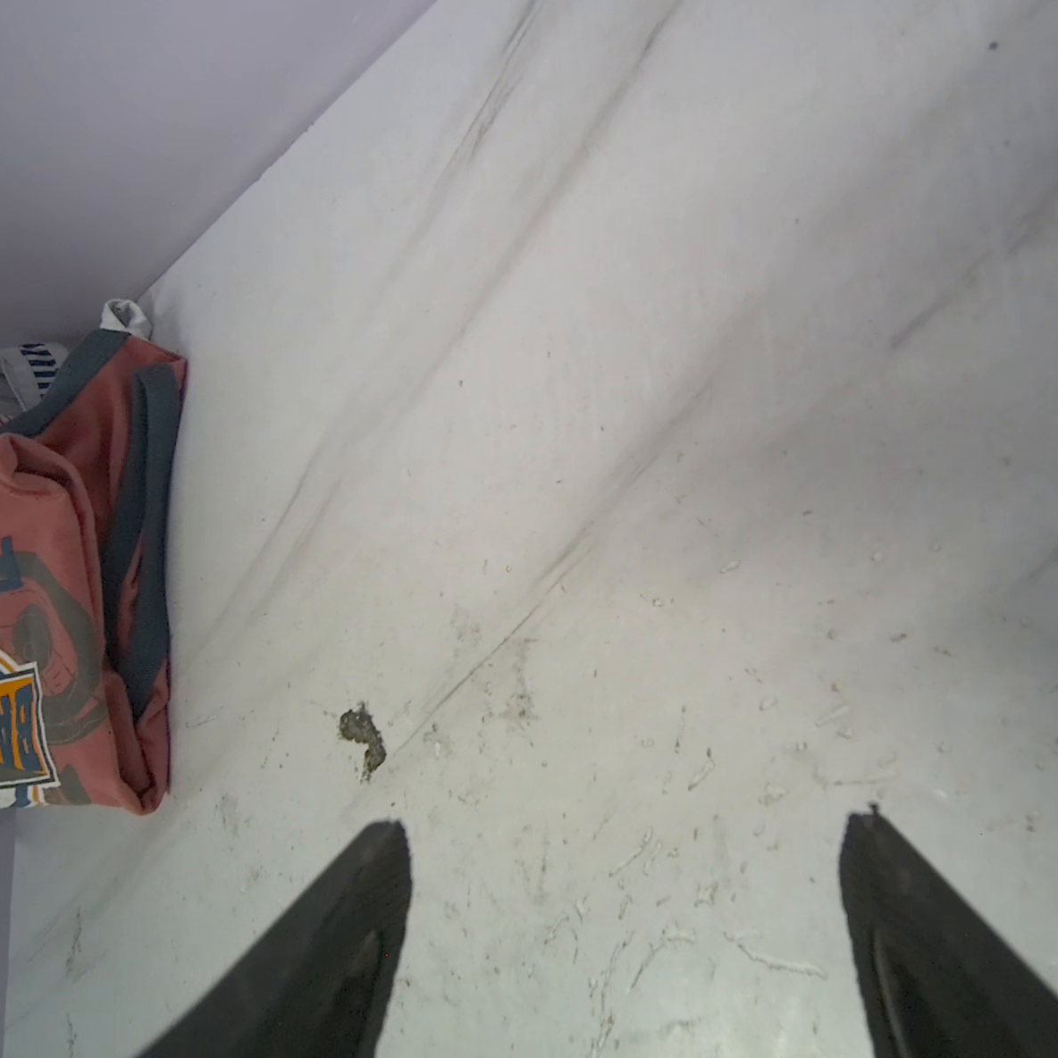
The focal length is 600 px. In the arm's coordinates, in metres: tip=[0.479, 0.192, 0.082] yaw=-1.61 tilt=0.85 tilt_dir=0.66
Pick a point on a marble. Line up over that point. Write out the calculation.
Marble: pixel (834, 397)
Where the gripper would land: (771, 774)
Error right in the image ~ 0.020 m
Error up in the image ~ 0.083 m
Image right, in the arm's axes = (cos(yaw), sin(yaw)) = (cos(-1.61), sin(-1.61)) = (-0.039, -0.999)
Image up, in the arm's axes = (-sin(yaw), cos(yaw)) = (0.999, -0.039)
Move = error right * image right + error up * image up = 0.020 * (-0.039, -0.999) + 0.083 * (0.999, -0.039) = (0.082, -0.023) m
Target = tip + move = (0.479, 0.192) + (0.082, -0.023) = (0.561, 0.169) m
Distance to move = sqrt(0.082**2 + (-0.023)**2) = 0.085 m
Lined up before moving (within 0.02 m)? 0.085 >= 0.02, so no
